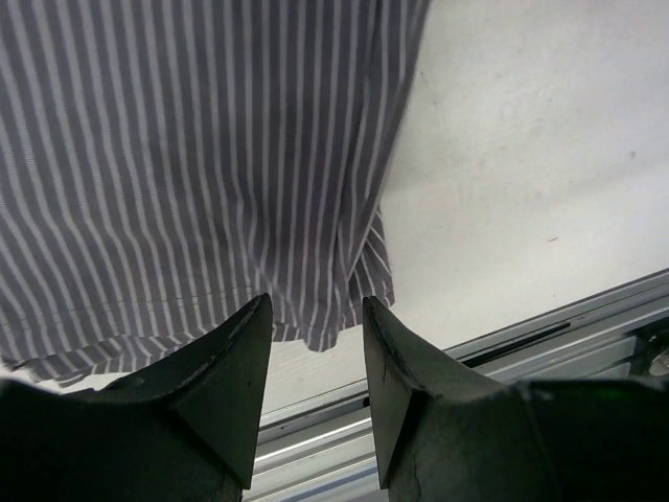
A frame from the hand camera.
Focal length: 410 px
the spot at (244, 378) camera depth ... 104 millimeters.
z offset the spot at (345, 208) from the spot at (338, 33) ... 36 millimeters.
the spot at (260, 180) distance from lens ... 170 millimeters.
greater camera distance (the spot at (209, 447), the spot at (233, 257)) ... The spot at (233, 257).
